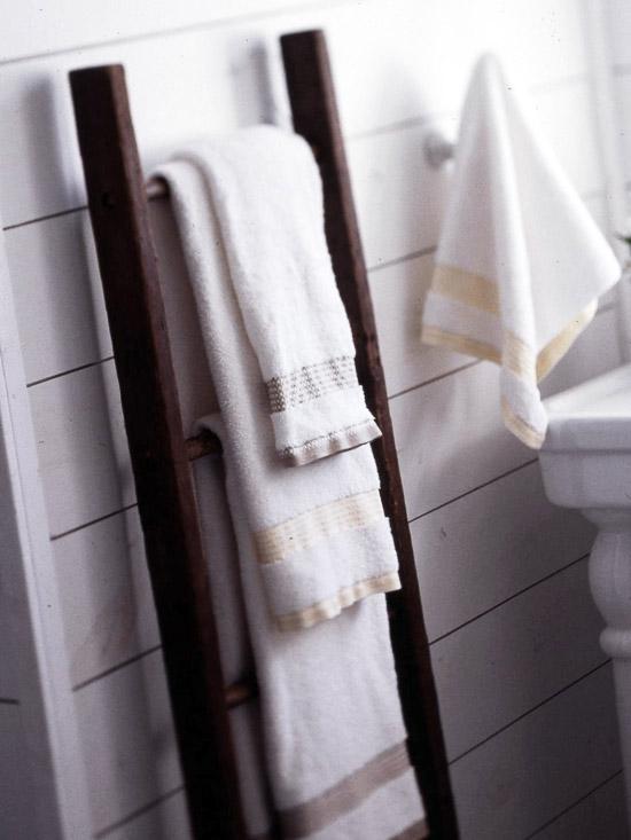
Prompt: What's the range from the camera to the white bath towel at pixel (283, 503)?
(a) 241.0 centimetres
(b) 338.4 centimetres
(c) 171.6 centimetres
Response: a

